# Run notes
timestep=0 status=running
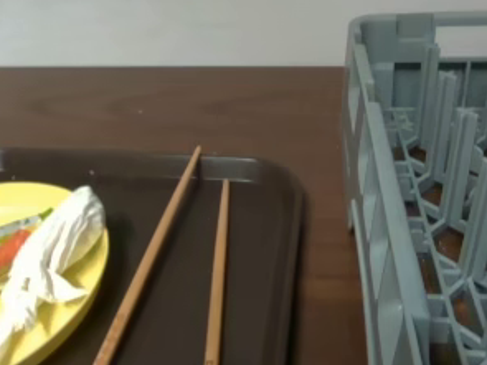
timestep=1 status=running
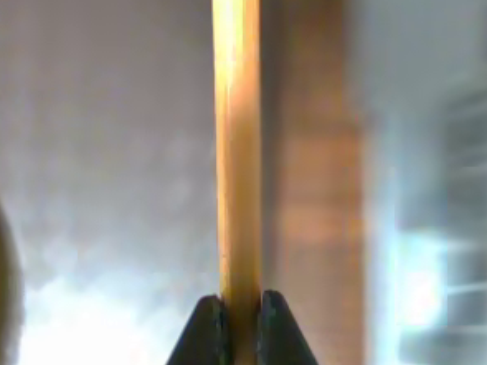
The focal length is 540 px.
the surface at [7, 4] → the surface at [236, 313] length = 17cm
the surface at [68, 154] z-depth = 21cm
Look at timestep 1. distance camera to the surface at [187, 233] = 21cm
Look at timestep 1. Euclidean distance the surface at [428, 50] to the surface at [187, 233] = 12cm
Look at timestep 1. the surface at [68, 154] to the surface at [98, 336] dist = 7cm
